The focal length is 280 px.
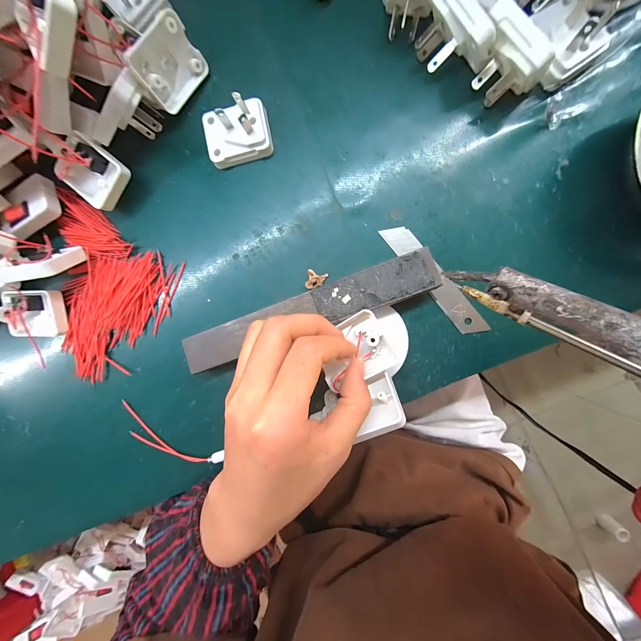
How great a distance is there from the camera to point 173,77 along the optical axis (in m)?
0.21

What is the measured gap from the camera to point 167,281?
22.6cm

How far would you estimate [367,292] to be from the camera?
0.19m

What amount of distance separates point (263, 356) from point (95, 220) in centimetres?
20.3

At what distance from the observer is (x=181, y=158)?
222 mm

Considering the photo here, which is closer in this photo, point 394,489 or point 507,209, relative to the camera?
point 507,209

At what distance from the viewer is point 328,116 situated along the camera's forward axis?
0.677ft

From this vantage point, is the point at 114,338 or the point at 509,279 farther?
the point at 114,338

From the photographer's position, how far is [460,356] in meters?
0.20

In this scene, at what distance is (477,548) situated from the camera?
0.797ft

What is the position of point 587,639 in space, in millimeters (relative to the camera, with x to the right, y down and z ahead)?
(186, 222, 194)

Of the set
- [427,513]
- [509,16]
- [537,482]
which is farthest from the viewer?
[537,482]

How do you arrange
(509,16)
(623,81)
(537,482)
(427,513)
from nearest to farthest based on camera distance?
(509,16) < (623,81) < (427,513) < (537,482)

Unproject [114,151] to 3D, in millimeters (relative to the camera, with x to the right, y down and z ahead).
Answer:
(-163, -134, 221)

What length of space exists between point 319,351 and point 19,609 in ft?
4.42

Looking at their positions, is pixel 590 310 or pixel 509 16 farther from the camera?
pixel 509 16

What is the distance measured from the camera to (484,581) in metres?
0.22

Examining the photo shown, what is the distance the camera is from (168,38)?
197 millimetres

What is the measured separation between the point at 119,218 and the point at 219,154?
0.333 ft

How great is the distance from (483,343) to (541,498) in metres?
1.04

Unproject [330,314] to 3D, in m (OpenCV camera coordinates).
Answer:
(0.007, -0.004, 0.192)

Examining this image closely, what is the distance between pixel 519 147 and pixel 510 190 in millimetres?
31

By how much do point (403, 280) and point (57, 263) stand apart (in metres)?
0.25
